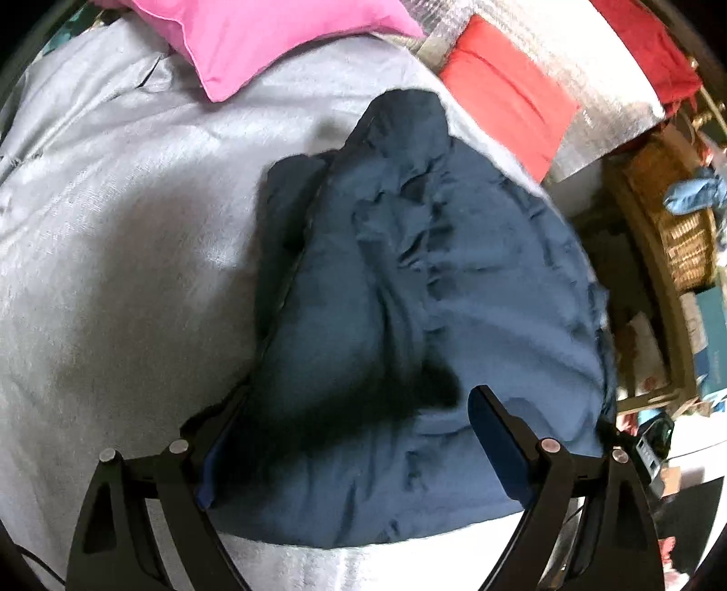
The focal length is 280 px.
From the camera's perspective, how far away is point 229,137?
0.182m

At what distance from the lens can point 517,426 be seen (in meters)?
0.078

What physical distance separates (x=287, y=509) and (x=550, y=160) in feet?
2.772

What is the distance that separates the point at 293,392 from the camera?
0.103m

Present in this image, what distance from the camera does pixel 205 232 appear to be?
0.508ft

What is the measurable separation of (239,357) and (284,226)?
0.080 m

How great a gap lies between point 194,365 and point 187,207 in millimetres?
107

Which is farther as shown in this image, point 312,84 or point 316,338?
point 312,84

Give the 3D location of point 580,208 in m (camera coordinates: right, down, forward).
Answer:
(0.854, -0.400, 0.782)

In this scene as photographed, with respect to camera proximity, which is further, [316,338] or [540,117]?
[540,117]

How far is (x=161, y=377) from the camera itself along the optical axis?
4.68 inches

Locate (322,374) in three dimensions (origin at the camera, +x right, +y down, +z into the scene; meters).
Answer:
(-0.016, 0.025, 0.108)

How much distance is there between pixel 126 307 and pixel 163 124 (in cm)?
17.1

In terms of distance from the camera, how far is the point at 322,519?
0.088 metres

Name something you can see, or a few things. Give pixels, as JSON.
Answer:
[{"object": "grey bedspread", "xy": [114, 255]}, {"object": "wicker basket", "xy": [682, 241]}, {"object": "navy quilted jacket", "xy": [445, 282]}]

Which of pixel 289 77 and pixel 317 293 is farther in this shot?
pixel 289 77

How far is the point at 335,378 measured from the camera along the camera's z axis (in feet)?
0.358

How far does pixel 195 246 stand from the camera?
149 mm
